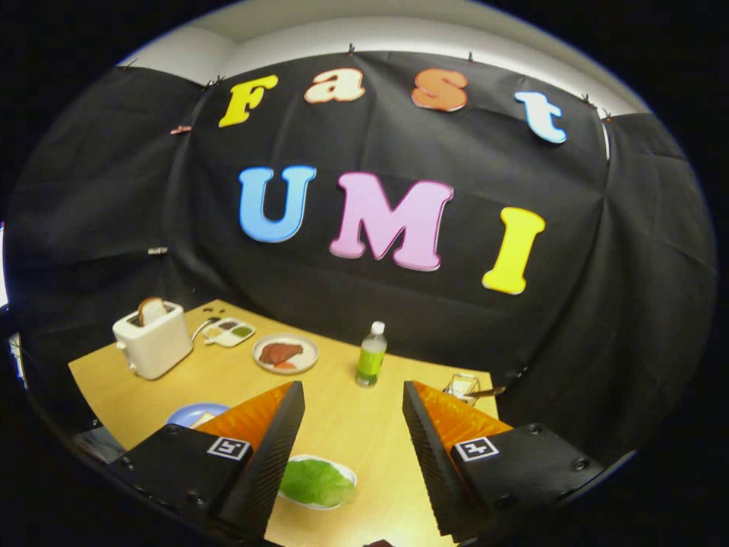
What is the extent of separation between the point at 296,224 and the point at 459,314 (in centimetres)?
64.0

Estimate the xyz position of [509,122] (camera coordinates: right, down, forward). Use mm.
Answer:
(473, -571, 556)

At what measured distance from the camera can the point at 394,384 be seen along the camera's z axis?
622 mm

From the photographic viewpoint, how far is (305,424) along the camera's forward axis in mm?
437

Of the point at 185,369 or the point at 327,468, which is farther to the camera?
the point at 185,369

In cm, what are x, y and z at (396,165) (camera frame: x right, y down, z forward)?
(9.7, -37.8, 69.3)

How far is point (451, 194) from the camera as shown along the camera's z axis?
2.210 feet

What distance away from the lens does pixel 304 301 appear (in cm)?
88.5

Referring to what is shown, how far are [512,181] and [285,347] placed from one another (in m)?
0.902

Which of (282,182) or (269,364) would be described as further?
(282,182)

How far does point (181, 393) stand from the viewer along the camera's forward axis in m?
0.412

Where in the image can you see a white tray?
(347,475)

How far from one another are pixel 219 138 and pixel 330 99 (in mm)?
539

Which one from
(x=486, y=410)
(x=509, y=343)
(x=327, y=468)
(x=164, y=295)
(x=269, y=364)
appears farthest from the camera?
(x=164, y=295)

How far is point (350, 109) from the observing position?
2.207 feet

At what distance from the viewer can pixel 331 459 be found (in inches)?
13.53

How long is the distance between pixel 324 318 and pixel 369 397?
40.0cm

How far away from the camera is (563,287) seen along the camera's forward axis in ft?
2.091
